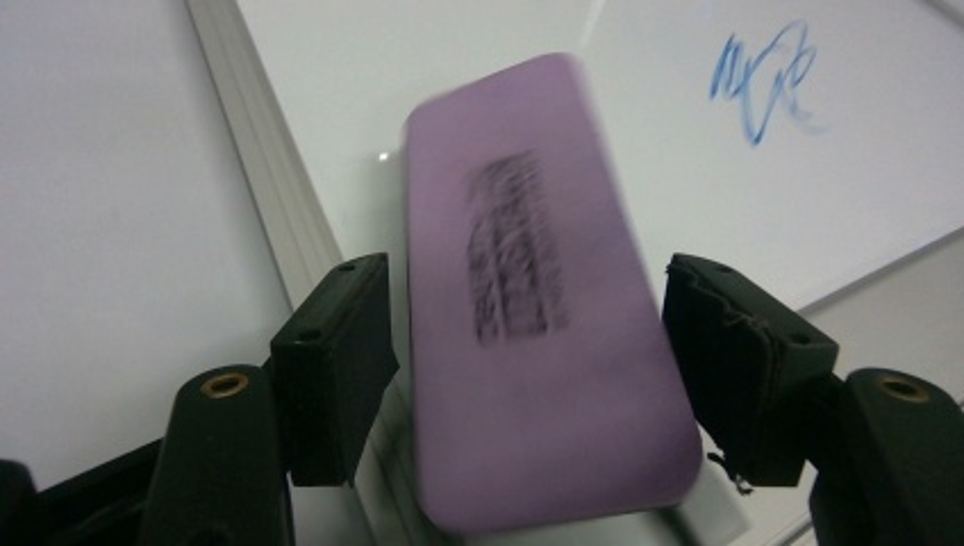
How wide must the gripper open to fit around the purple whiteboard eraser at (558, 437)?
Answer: 4.4 cm
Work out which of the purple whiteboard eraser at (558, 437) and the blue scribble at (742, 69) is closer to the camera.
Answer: the purple whiteboard eraser
